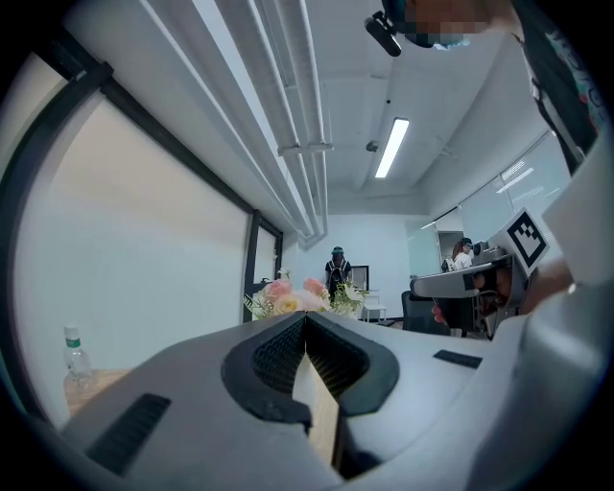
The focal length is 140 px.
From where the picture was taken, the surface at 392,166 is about 277.9 cm away.
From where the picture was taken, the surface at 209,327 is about 95.2 cm away.
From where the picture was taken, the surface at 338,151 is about 251.8 cm away.
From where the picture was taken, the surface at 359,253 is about 326.9 cm away.
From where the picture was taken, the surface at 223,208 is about 117.3 cm away.
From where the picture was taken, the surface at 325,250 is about 341.1 cm away.
